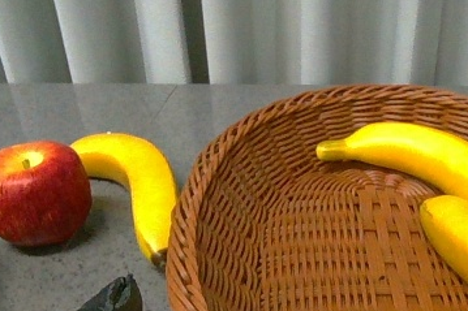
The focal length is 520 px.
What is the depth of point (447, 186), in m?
0.374
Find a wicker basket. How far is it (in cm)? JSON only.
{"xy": [316, 303], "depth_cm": 29.8}
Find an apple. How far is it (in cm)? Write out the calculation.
Location: (33, 184)
Edges: (24, 143), (44, 245)
Span in pixels = sqrt((44 - 24)**2 + (245 - 143)**2) = 104 px
True span ~ 7.2 cm
Distance = focal length * true span / span in pixels = 520 * 7.2 / 104 = 36.0 cm
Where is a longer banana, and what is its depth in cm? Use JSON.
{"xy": [429, 154], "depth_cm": 38.6}
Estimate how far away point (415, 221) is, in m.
0.365
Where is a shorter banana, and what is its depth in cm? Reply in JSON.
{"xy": [128, 160], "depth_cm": 40.1}
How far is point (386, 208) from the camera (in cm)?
38.0
